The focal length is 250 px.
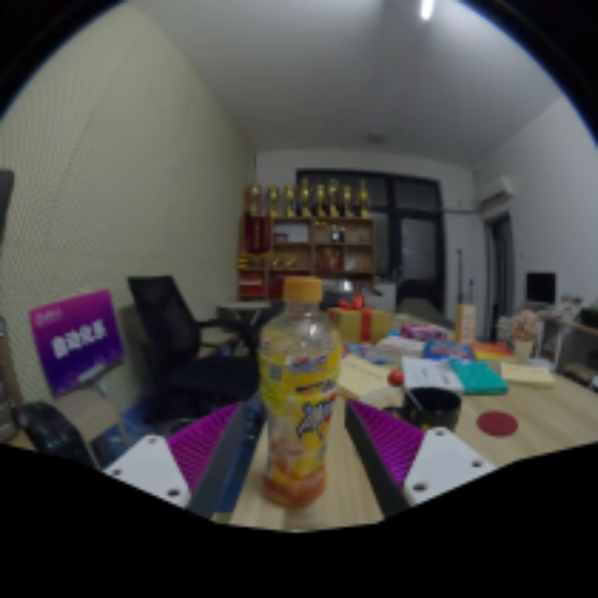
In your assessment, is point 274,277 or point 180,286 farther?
point 274,277

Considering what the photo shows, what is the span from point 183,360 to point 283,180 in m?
3.100

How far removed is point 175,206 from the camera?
1.716m

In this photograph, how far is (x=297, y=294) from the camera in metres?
0.192

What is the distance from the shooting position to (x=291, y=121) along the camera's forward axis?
2604 millimetres

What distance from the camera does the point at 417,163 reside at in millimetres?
3296

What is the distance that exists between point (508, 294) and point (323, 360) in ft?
13.273

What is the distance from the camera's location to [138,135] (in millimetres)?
1069

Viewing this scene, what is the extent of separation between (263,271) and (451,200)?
324.5 cm

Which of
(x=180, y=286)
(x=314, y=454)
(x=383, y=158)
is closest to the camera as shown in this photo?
(x=314, y=454)

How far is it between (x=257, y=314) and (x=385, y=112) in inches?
114.18

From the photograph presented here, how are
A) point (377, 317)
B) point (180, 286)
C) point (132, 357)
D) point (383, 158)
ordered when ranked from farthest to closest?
point (383, 158), point (180, 286), point (132, 357), point (377, 317)

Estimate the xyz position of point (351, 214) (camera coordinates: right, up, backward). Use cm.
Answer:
(72.5, 116.0, -325.2)

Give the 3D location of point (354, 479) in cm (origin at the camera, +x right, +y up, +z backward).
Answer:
(6.4, -20.6, -22.4)

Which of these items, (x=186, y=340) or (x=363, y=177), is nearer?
(x=186, y=340)

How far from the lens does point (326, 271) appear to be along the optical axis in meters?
3.270

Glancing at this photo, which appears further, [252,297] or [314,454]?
[252,297]

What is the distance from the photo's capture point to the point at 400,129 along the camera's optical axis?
8.402 ft

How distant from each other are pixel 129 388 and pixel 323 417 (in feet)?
5.334

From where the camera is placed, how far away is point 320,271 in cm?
332.3

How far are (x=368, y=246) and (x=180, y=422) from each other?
3.019m

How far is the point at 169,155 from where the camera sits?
1.480 meters

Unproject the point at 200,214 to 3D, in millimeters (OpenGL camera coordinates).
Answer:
(-932, 807, -2155)
